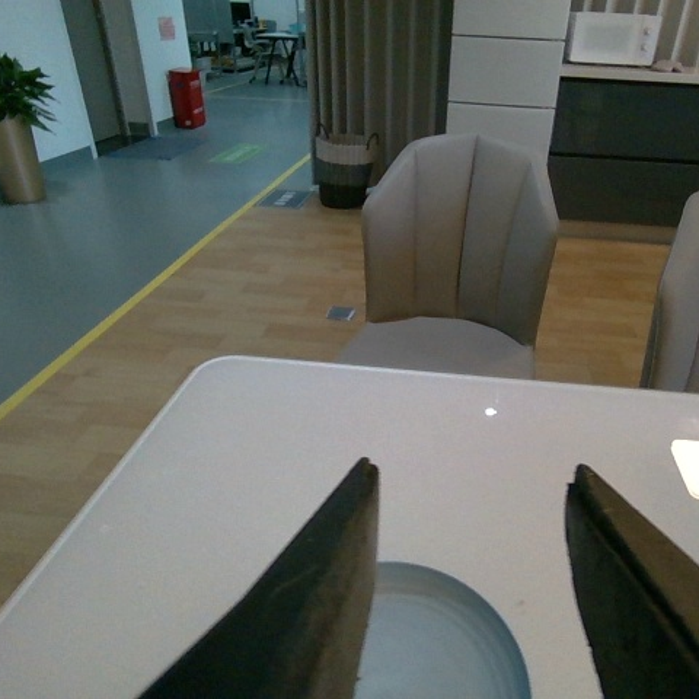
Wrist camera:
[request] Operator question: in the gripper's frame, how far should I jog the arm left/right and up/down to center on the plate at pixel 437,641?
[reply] Right by 0.6 cm; down by 32.9 cm
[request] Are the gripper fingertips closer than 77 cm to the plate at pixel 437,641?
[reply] Yes
